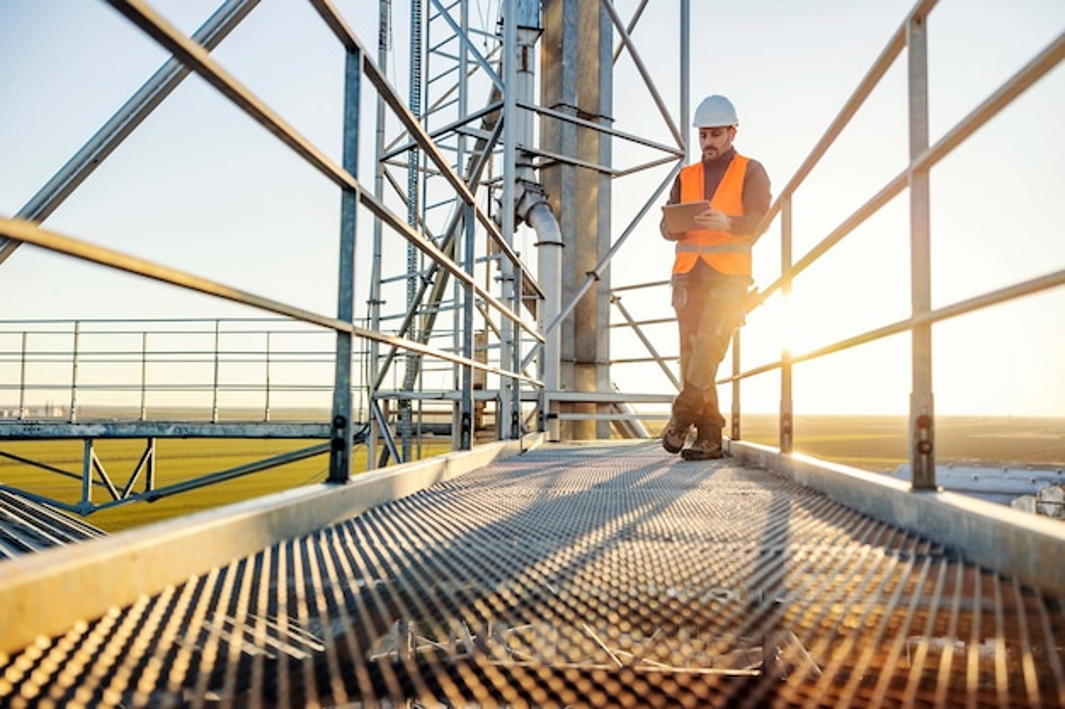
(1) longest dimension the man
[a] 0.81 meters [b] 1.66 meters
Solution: b
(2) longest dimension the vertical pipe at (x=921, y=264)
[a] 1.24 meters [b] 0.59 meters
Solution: a
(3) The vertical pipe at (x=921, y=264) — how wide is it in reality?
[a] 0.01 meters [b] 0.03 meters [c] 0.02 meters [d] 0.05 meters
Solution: d
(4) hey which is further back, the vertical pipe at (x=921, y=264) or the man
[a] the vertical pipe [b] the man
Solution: b
